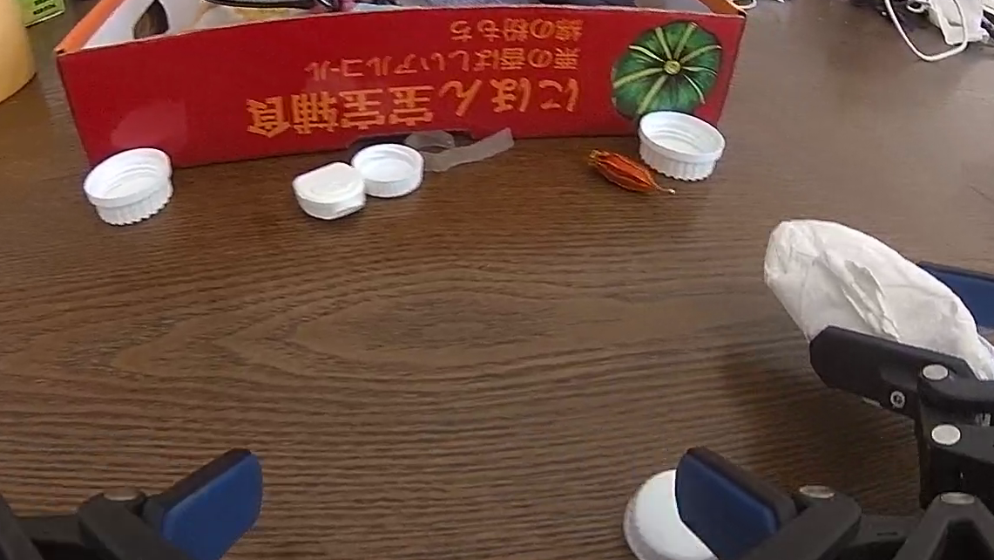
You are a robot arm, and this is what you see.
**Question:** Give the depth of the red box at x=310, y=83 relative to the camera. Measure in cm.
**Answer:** Roughly 26.9 cm from the viewpoint.

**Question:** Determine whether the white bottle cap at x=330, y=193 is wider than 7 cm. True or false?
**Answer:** False

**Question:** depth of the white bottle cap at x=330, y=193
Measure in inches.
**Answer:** Somewhere near 10.0 in.

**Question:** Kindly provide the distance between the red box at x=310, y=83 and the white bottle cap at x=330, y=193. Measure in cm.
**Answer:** The distance is about 5.6 cm.

